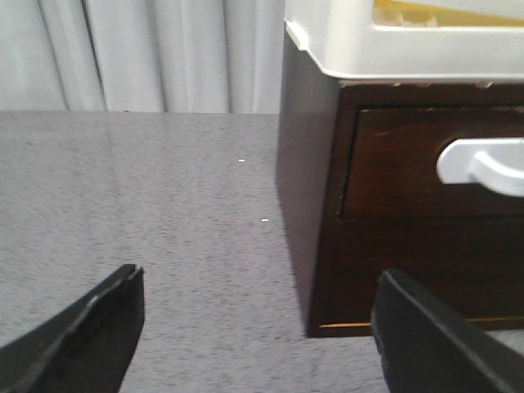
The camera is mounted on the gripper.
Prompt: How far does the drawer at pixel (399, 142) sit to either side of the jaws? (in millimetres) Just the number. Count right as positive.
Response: 86

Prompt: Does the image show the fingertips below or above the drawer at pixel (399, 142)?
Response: below

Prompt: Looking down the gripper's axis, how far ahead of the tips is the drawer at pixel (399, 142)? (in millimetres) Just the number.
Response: 142

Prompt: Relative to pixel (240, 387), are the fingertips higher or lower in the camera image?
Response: higher

